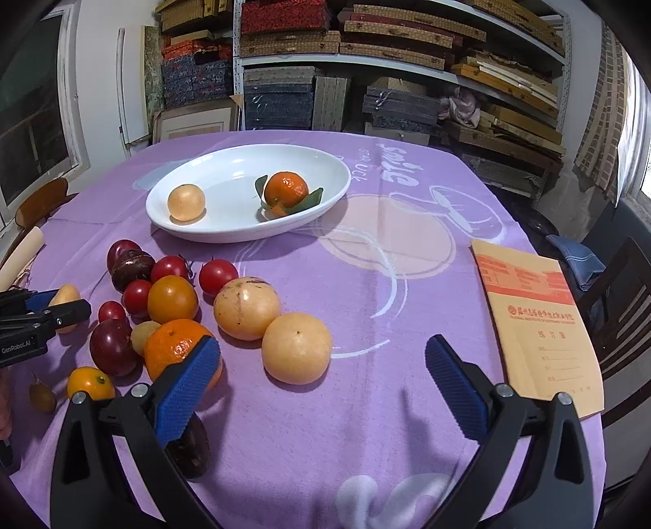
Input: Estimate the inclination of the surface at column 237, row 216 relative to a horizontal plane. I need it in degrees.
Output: 1°
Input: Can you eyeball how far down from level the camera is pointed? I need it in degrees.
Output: 42°
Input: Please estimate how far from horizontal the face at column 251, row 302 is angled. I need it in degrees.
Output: 31°
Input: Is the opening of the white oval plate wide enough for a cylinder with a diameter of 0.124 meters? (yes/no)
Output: yes
